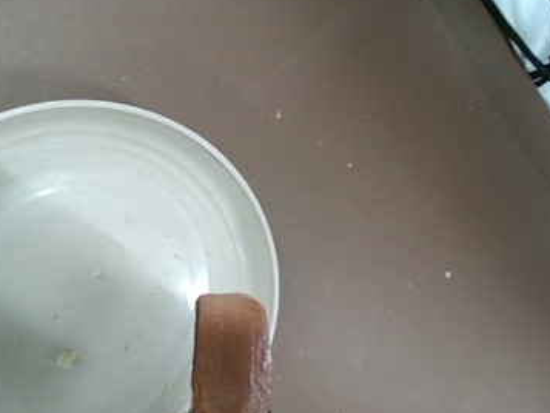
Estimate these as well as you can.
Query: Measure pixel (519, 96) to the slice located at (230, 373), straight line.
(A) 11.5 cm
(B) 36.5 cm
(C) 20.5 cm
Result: (B) 36.5 cm
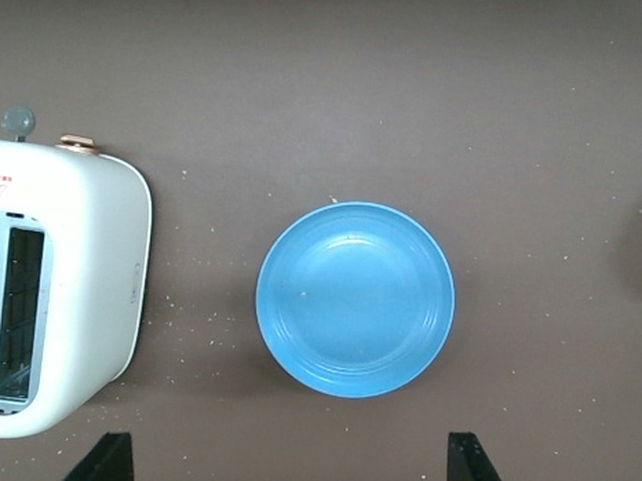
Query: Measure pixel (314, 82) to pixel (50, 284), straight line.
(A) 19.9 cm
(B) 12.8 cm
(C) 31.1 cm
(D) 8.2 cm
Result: (C) 31.1 cm
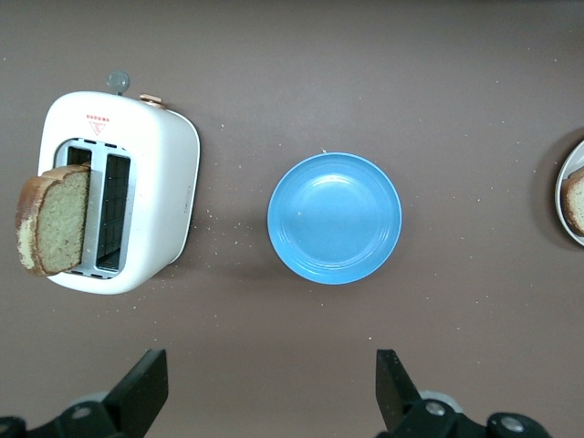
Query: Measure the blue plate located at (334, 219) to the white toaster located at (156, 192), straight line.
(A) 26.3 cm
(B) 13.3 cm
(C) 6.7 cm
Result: (A) 26.3 cm
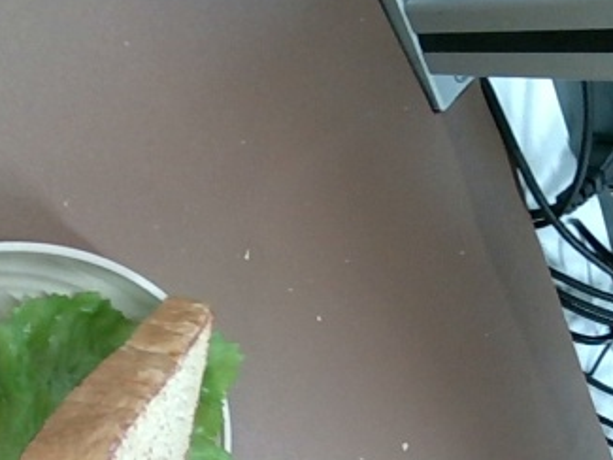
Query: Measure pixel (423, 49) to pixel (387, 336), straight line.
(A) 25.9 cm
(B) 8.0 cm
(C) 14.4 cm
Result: (C) 14.4 cm
